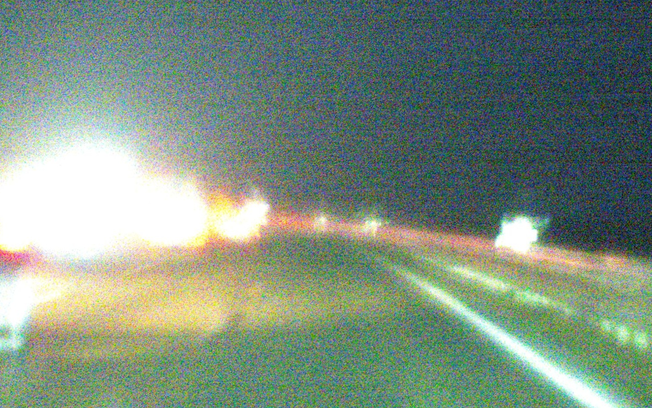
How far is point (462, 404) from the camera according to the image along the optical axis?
12647mm

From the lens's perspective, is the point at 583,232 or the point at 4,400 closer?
the point at 4,400

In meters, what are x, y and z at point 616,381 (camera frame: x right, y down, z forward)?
(2.53, 1.54, 13.61)

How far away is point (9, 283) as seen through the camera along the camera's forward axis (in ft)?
47.5

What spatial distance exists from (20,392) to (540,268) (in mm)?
13800

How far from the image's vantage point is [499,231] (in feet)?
84.9

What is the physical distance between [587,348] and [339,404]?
6.95 meters

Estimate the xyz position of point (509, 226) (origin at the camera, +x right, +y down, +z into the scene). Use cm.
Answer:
(300, 36, 2567)

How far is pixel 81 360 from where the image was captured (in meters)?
15.9

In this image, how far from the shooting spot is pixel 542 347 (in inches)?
701

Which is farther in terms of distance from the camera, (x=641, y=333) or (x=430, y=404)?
(x=641, y=333)

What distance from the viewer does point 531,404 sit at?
488 inches

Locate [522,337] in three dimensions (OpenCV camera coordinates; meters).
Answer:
(2.45, 1.65, 19.45)

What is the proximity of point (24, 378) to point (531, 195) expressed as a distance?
13.0 meters

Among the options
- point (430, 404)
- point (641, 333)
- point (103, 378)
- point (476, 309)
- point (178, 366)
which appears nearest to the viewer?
point (430, 404)

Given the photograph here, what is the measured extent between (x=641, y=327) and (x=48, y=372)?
6691mm

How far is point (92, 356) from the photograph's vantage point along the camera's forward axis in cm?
1664

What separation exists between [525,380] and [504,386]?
0.23 metres

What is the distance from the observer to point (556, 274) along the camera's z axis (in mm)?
25483

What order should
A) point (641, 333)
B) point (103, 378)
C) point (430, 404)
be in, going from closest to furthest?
point (430, 404) < point (103, 378) < point (641, 333)

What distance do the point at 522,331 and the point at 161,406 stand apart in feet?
27.7

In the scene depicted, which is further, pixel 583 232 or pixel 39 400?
pixel 583 232

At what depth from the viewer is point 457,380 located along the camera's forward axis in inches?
576
